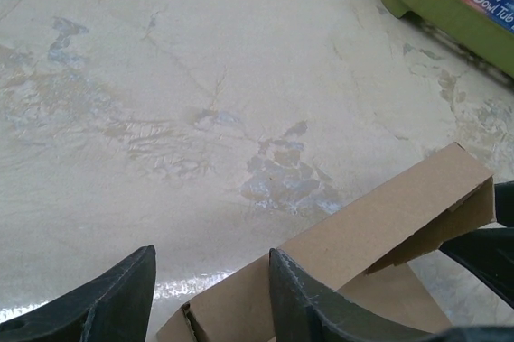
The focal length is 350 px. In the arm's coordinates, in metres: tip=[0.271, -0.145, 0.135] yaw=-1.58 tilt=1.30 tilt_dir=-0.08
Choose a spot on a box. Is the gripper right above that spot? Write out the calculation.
Box: at (440, 199)
Spot straight below the gripper: (174, 304)
Error right in the picture ≈ 0.127 m
Error up in the picture ≈ 0.040 m
Picture right, in the arm's axes = (cos(yaw), sin(yaw)) = (cos(-1.58), sin(-1.58)) = (-0.009, -1.000)
Picture up, in the arm's axes = (-sin(yaw), cos(yaw)) = (1.000, -0.009)
Move = error right × picture right + error up × picture up = 0.127 × (-0.009, -1.000) + 0.040 × (1.000, -0.009) = (0.039, -0.127) m
Target = tip + move = (0.271, -0.145) + (0.039, -0.127) = (0.310, -0.272) m
Length of the move = √(0.039² + (-0.127)²) = 0.133 m
Lined up (within 0.02 m)? 0.133 ≥ 0.02, so no
